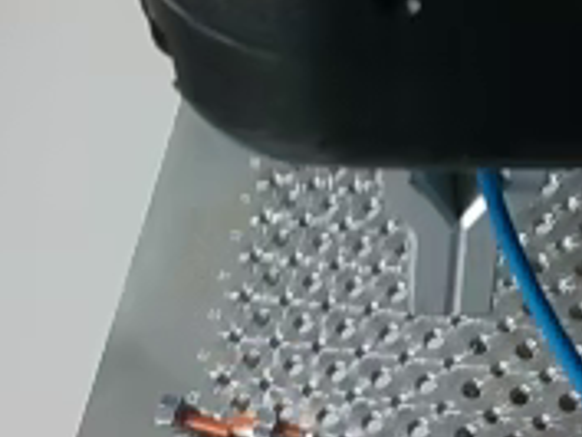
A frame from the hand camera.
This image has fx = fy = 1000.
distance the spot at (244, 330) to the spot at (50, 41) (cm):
24.1
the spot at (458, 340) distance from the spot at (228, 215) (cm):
13.2
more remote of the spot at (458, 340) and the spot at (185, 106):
spot at (185, 106)
